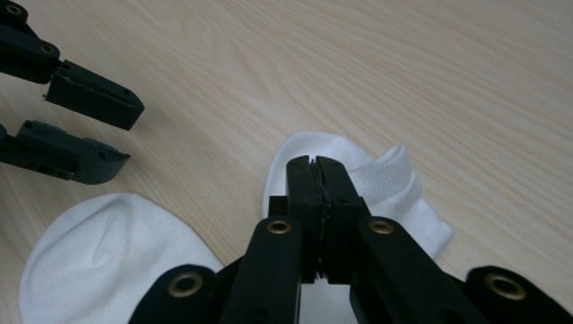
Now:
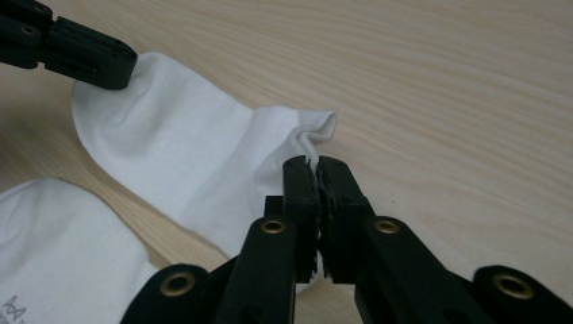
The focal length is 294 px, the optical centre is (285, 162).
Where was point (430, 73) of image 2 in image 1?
[553, 155]
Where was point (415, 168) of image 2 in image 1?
[544, 265]
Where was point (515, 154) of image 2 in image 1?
out of view
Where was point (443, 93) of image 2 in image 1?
[569, 183]
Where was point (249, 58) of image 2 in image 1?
[360, 94]
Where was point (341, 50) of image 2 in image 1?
[458, 107]
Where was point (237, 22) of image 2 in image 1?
[344, 46]
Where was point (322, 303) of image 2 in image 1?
out of view
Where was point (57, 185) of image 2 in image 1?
[153, 204]
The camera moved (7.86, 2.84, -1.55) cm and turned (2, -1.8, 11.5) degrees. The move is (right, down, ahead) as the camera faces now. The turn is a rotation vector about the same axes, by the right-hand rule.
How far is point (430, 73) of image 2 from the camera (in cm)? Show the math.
Same point in image 1: (553, 155)
Lens distortion: small
Without the rotation = (553, 155) rotated by (-2, 1.8, -11.5) degrees = (563, 110)
Disparity in x = 563 - 430 = 133 px
Pixels from centre = 563 - 285 = 278 px
Depth = (focal length * move right - pixels from centre * move ahead) / disparity = (294 * 7.86 - 278 * (-1.55)) / 133 = (2310.84 - (-430.9)) / 133 = 2741.74 / 133 = 20.6 cm
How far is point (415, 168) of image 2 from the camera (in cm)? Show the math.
Same point in image 1: (544, 265)
Lens distortion: small
Without the rotation = (544, 265) rotated by (-2, 1.8, -11.5) degrees = (581, 223)
Disparity in x = 581 - 415 = 166 px
Pixels from centre = 581 - 285 = 296 px
Depth = (focal length * move right - pixels from centre * move ahead) / disparity = (294 * 7.86 - 296 * (-1.55)) / 166 = (2310.84 - (-458.8)) / 166 = 2769.64 / 166 = 16.7 cm
